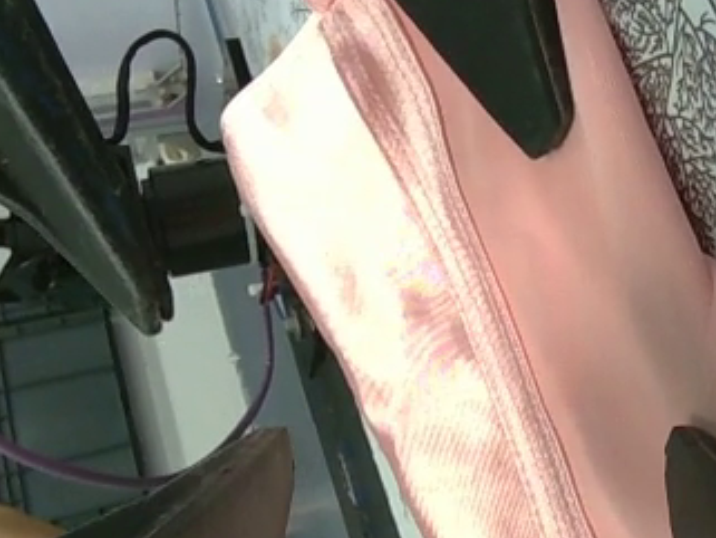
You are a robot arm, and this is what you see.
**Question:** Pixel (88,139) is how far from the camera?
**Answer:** About 12 cm from the camera.

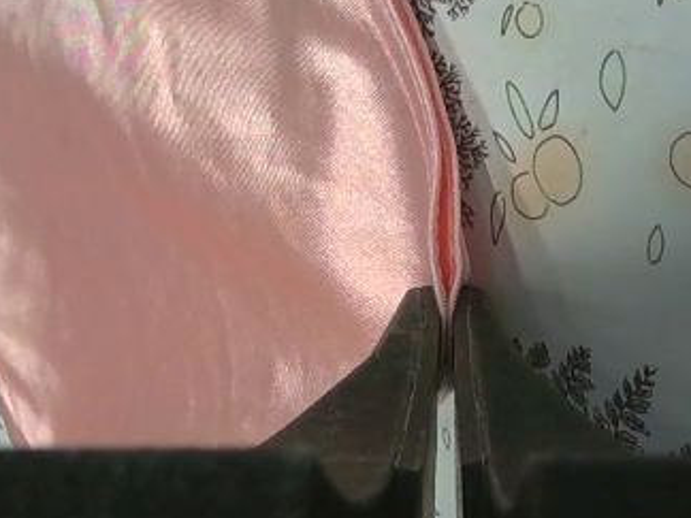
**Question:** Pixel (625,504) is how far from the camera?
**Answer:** About 3 cm from the camera.

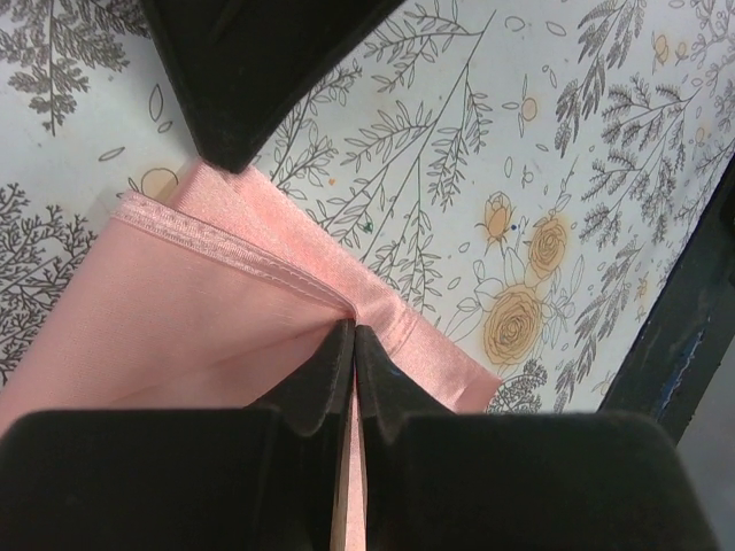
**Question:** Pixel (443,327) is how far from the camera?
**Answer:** About 19 cm from the camera.

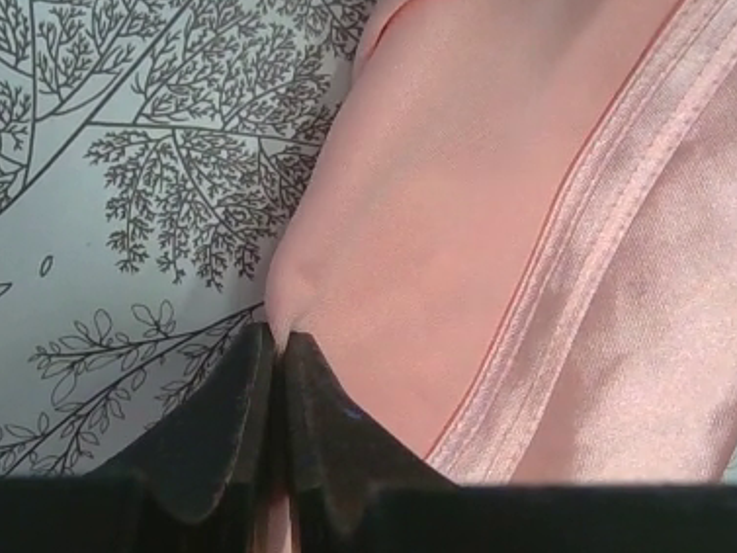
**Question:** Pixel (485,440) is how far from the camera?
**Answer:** About 19 cm from the camera.

